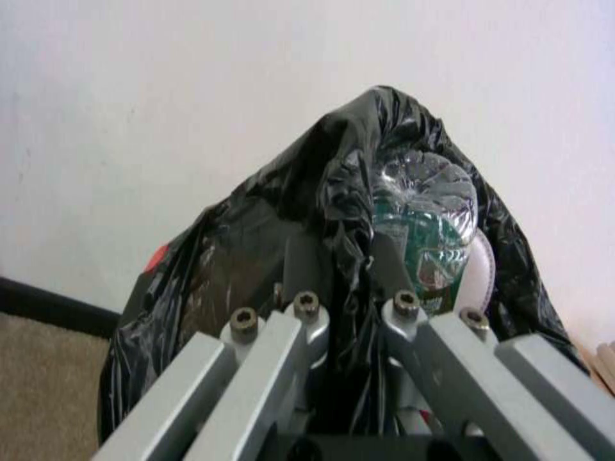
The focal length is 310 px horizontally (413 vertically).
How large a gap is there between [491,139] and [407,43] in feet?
0.638

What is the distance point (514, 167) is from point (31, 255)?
0.744 metres

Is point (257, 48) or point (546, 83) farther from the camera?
point (546, 83)

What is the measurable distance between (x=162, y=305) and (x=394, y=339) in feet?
0.310

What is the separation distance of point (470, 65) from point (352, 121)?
0.360 meters

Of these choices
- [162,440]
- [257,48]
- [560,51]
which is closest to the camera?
[162,440]

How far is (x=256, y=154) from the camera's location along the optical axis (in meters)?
0.421

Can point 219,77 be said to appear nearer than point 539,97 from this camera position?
Yes

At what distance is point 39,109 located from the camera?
350 millimetres

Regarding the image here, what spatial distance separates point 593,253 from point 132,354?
0.854m

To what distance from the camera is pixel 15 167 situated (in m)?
0.379

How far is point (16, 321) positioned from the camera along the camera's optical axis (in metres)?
0.502

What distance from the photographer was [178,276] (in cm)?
13.9

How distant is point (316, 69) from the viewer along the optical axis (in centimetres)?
37.7

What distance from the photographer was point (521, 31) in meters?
0.393

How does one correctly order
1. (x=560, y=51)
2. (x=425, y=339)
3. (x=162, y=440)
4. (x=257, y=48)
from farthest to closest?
(x=560, y=51) → (x=257, y=48) → (x=425, y=339) → (x=162, y=440)

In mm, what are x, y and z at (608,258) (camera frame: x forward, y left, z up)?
(666, -653, -46)

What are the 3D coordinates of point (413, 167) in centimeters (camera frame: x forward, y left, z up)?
(14.4, -5.0, 2.2)

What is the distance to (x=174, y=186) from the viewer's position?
42.5 centimetres

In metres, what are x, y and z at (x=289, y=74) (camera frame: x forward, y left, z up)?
(0.374, 0.019, 0.140)

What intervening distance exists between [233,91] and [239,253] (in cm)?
27.5

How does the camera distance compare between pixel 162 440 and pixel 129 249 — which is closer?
pixel 162 440

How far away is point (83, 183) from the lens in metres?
0.403
